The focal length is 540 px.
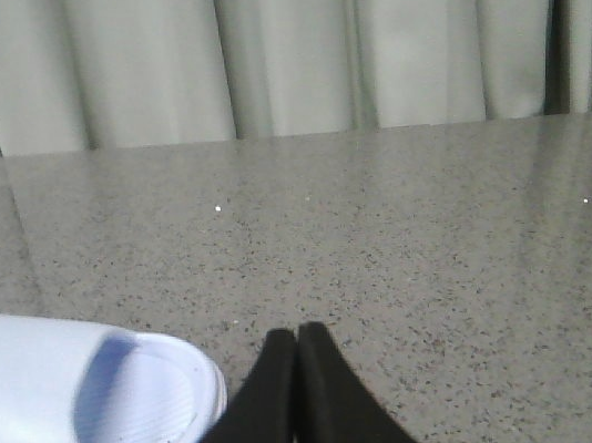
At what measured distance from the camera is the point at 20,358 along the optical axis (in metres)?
0.20

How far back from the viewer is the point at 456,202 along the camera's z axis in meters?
0.41

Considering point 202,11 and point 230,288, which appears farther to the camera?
point 202,11

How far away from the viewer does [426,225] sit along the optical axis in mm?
381

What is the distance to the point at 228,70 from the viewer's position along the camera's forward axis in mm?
597

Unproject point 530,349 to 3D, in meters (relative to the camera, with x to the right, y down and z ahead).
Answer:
(0.108, 0.059, 0.251)

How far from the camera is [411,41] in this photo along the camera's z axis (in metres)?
0.58

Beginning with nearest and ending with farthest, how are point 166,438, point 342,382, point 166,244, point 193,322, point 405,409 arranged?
point 342,382
point 166,438
point 405,409
point 193,322
point 166,244

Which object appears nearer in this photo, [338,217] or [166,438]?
[166,438]

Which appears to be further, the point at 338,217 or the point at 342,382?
the point at 338,217

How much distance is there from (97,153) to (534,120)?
488 millimetres

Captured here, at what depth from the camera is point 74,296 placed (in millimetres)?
326

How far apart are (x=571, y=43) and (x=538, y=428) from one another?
0.51 meters

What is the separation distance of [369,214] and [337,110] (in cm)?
23.7

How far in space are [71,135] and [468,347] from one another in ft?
1.67

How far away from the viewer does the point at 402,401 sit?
0.23m

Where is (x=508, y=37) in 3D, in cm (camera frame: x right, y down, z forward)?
(22.8, -19.8, 58.6)

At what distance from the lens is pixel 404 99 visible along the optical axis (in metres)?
0.61

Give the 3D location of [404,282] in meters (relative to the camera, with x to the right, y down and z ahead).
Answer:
(0.062, 0.035, 0.313)

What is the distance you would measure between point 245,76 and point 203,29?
65 mm

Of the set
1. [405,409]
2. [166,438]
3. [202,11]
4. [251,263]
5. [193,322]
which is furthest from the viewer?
[202,11]

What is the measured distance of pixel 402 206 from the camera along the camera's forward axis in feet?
1.35

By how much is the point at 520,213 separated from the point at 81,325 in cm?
30.0
